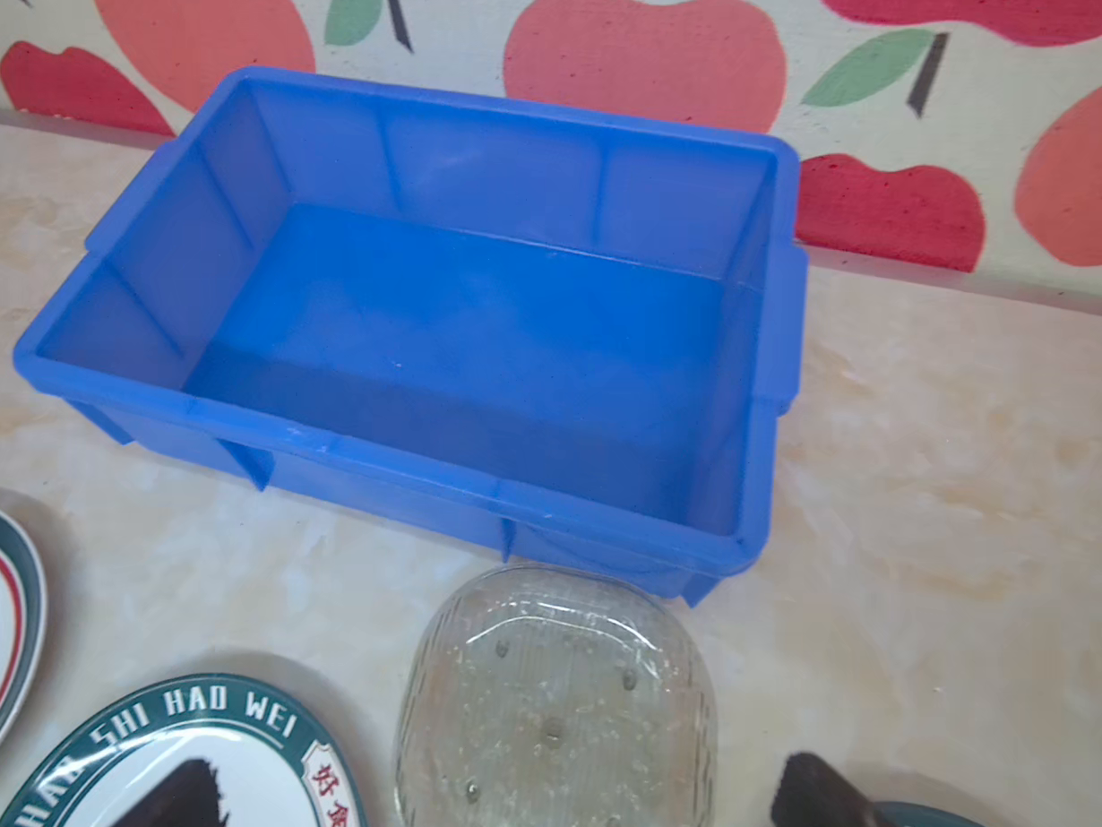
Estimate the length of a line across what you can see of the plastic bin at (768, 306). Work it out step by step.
Physical size ~ 37.5 cm
Edges: (108, 213), (798, 388)
Apparent size = sqrt((798 - 108)**2 + (388 - 213)**2) = 712 px
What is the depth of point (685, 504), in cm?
33.9
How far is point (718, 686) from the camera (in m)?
0.299
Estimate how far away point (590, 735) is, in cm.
29.1
